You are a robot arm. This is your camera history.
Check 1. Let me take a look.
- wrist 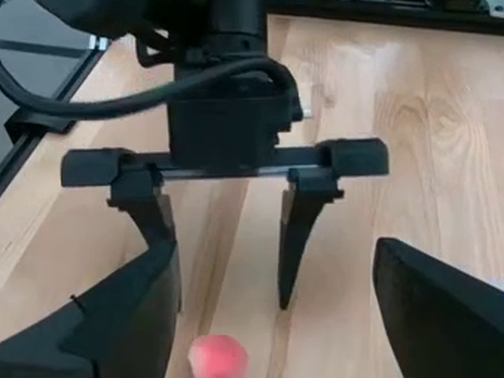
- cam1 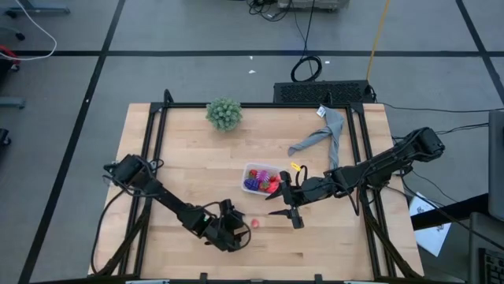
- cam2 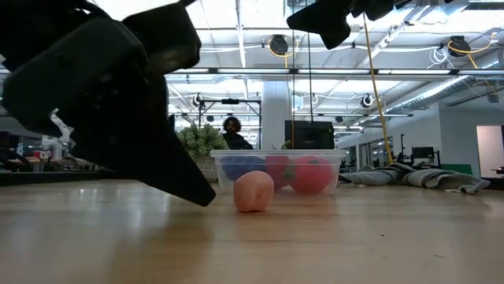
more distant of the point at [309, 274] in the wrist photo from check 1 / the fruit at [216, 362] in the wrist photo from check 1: point at [309, 274] in the wrist photo from check 1
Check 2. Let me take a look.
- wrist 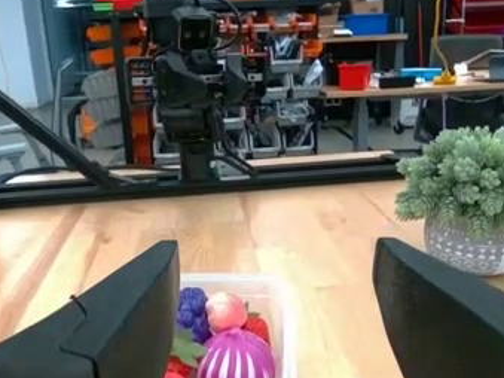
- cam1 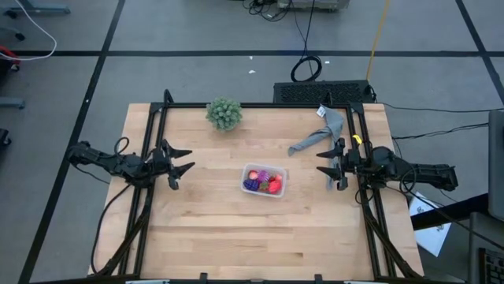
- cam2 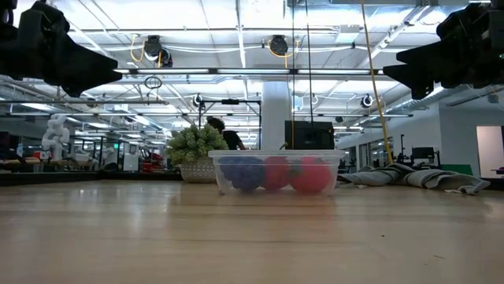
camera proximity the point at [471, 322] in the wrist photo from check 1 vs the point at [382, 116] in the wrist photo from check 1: point at [471, 322] in the wrist photo from check 1
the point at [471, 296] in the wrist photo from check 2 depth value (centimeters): 8
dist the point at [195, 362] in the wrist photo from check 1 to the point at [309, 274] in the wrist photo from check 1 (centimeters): 10
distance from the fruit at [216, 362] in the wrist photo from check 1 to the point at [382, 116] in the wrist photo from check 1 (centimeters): 27
